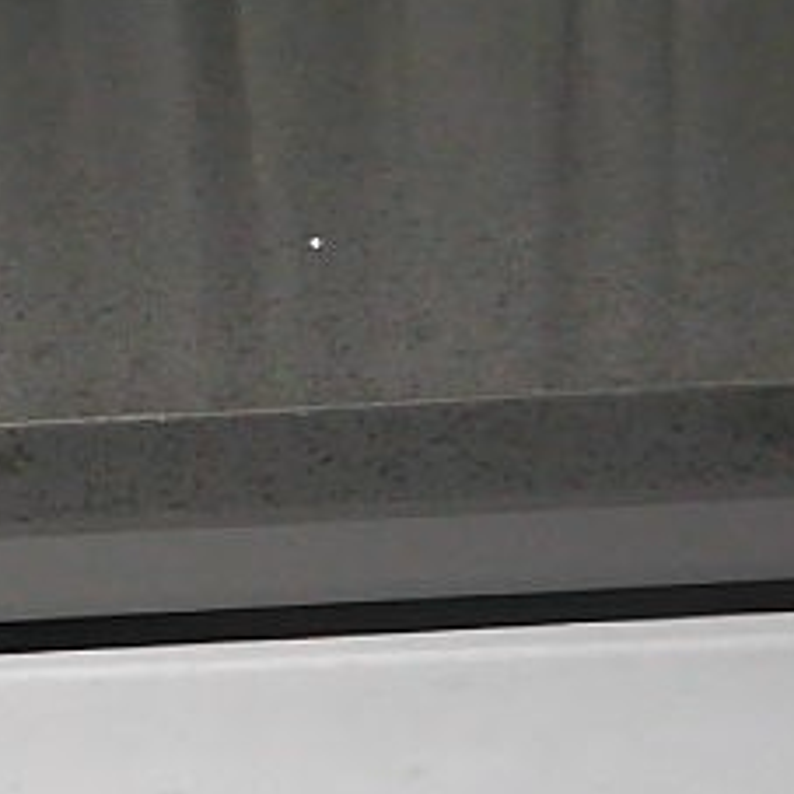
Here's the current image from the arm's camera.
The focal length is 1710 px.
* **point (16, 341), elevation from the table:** 3.7 inches
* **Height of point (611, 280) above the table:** 3.7 inches
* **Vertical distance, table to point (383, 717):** 0.0 inches
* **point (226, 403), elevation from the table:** 3.7 inches
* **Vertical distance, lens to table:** 13.7 inches
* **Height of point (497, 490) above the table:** 2.3 inches
